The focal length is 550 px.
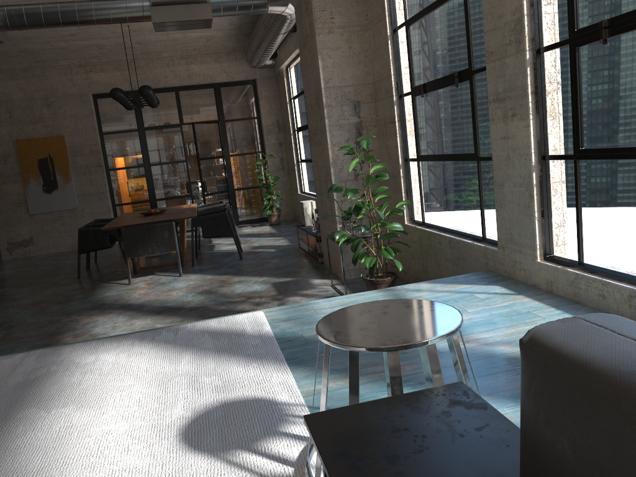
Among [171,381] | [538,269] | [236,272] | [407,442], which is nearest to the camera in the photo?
[407,442]

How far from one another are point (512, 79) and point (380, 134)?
258cm

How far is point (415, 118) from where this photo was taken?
513 centimetres

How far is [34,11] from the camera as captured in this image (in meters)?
6.03

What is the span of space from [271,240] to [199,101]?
13.5 feet

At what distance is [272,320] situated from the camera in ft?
11.3

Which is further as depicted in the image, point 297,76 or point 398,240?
point 297,76

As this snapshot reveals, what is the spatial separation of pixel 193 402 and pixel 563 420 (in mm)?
1874

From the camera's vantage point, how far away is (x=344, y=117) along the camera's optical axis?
19.5ft

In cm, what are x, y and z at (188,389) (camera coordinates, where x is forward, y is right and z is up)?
(253, -59, -69)

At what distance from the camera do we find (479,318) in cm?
304

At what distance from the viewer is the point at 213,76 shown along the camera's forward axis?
11631 millimetres

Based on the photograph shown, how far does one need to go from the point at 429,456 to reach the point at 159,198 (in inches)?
454

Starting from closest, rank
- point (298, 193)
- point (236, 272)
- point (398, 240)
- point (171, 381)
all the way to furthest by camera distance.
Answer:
point (171, 381) < point (398, 240) < point (236, 272) < point (298, 193)

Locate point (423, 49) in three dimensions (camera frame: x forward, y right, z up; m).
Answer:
(4.78, 0.91, 1.63)

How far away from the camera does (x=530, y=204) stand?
344 cm

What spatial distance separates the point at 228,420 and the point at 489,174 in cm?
270

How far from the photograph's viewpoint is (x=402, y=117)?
544 centimetres

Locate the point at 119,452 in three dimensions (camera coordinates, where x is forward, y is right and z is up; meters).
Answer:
(2.03, -0.73, -0.79)

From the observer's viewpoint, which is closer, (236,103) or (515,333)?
(515,333)

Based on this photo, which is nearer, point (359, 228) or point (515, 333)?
point (515, 333)

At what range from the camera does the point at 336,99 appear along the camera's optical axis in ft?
19.3

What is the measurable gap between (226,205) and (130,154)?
148 inches
